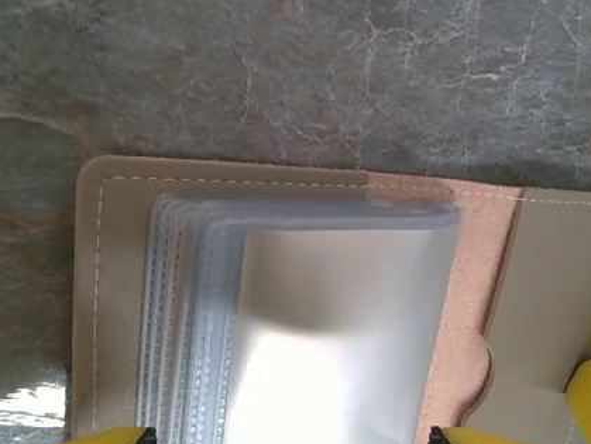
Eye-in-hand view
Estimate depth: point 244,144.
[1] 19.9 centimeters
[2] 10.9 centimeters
2
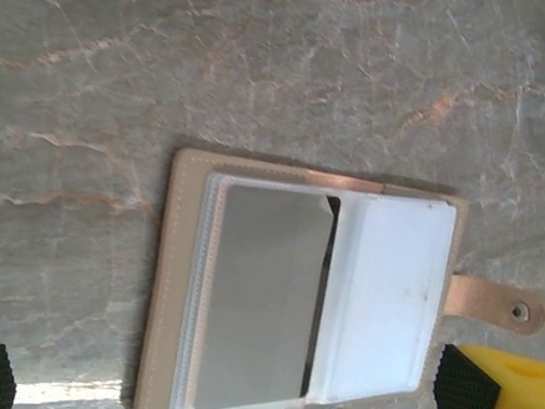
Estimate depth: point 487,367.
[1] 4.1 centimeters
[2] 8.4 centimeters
2
